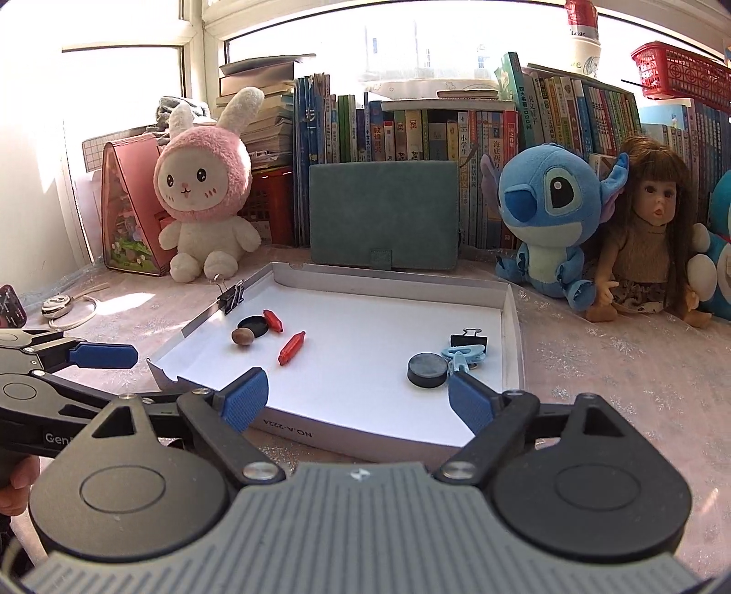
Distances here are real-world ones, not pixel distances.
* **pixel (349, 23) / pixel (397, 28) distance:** 0.115 m.
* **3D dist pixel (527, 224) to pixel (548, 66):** 0.301 m.
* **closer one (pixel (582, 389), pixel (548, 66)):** Pixel (582, 389).
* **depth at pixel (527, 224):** 0.355 m.
